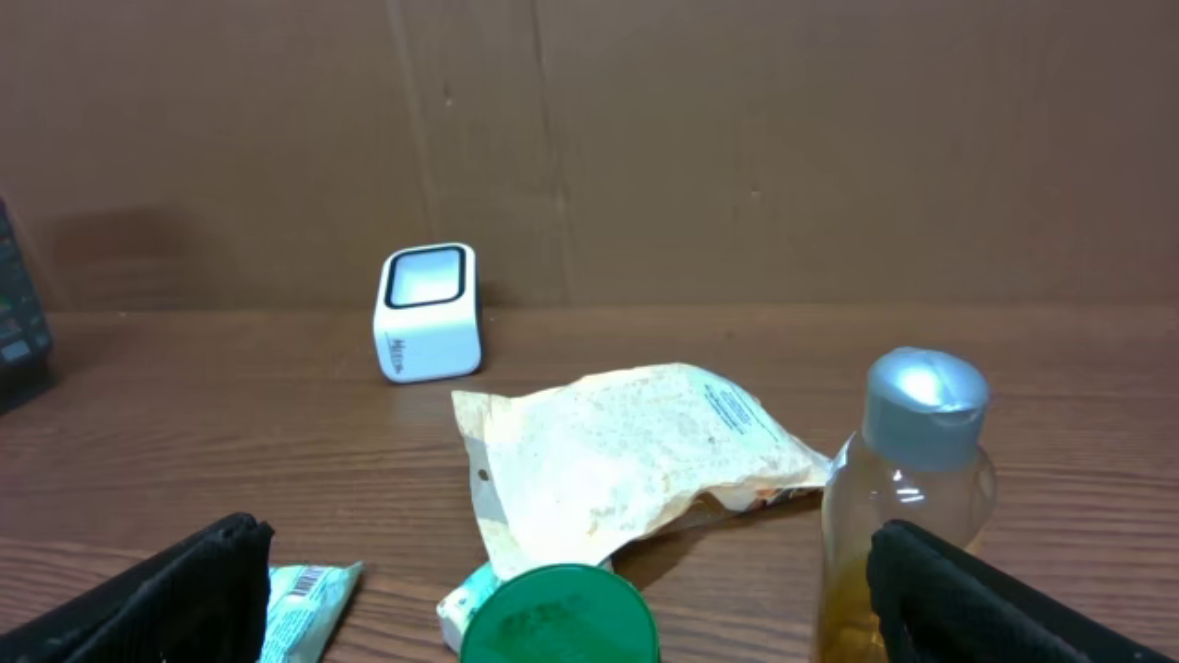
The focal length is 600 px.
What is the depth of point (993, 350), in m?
0.479
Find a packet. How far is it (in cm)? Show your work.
Location: (649, 441)
Edge pixels: (471, 487), (789, 433)
Apparent size = √((789 - 471)² + (487 - 433)²) = 323 px
True size ≈ 19.3 cm
Depth = focal length · true size / apparent size = 600 · 19.3 / 323 = 35.9 cm
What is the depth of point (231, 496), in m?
0.412
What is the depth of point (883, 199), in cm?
54.0
